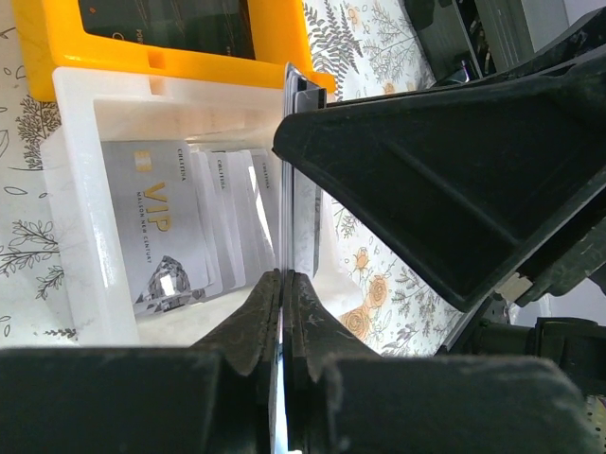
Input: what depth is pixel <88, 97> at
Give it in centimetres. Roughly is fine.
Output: 13 centimetres
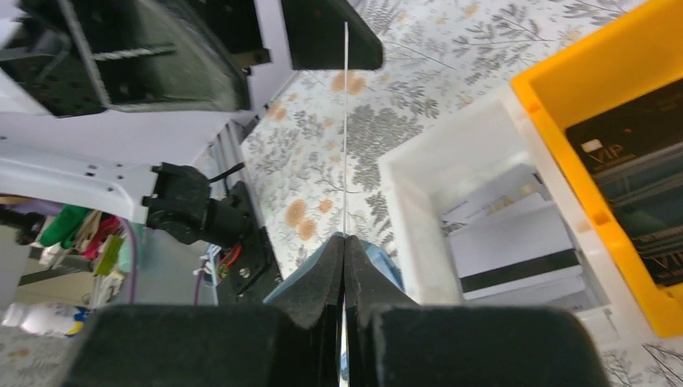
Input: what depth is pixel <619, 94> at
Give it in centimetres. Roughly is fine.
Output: 26 centimetres
